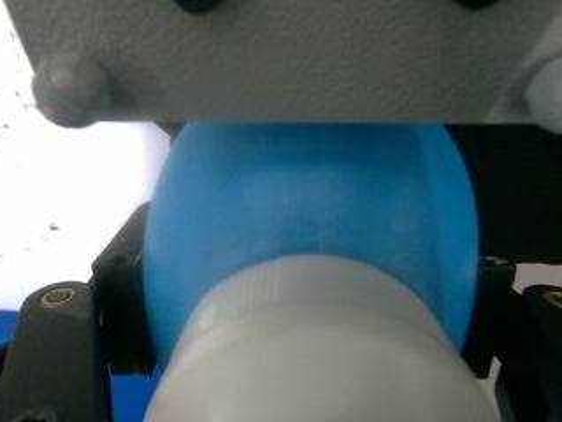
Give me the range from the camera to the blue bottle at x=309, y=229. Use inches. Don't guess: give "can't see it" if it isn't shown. About 2.6 inches
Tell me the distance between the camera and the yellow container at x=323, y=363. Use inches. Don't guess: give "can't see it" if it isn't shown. can't see it
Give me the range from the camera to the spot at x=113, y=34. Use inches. About 2.0 inches
